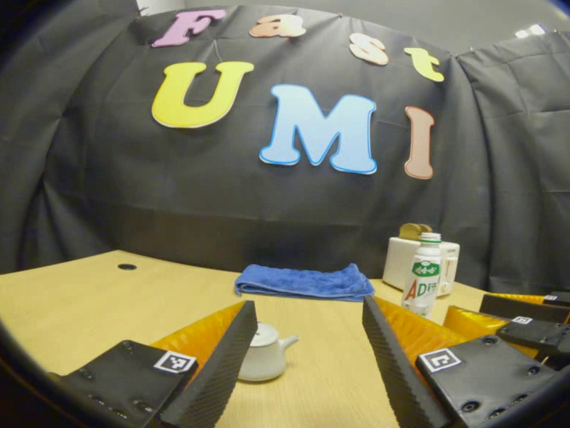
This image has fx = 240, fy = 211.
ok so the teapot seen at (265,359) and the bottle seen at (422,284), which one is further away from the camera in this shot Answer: bottle
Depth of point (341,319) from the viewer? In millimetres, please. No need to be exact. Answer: 431
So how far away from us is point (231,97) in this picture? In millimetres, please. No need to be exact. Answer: 719
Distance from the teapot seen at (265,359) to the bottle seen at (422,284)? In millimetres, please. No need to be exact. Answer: 301
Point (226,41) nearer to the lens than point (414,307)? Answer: No
